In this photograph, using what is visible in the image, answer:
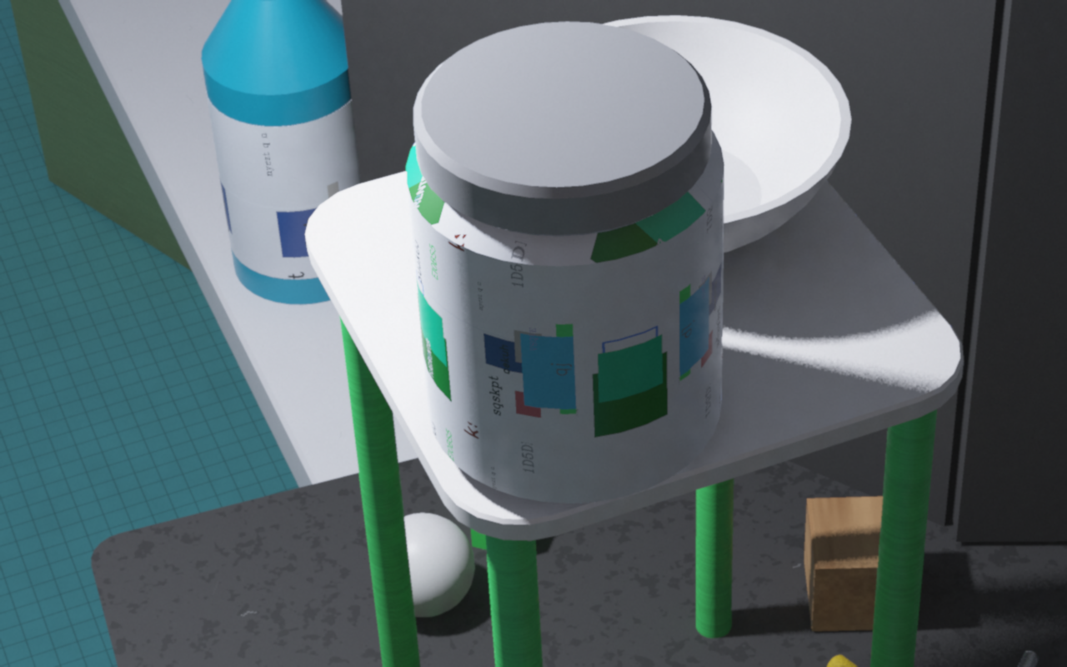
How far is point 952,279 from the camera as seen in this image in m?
0.889

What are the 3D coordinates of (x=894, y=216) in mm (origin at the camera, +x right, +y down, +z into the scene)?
(132, -43, 887)

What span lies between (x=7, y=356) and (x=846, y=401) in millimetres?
1736

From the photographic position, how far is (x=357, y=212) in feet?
2.445

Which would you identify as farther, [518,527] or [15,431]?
[15,431]

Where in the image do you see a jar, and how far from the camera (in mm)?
[568, 260], 585 mm

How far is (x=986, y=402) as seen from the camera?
908 millimetres

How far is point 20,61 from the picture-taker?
2683 millimetres

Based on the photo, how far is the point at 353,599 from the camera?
951 mm

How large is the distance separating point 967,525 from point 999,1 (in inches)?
9.23

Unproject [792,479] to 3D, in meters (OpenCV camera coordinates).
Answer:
(0.106, 0.060, 0.991)

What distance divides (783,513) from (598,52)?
0.396m

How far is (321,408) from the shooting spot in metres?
1.038

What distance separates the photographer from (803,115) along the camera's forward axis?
740mm

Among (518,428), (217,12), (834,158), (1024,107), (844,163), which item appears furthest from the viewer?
(217,12)

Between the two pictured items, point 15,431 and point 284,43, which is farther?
point 15,431

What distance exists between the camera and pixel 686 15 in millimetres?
890

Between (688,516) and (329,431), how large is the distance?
0.524 ft
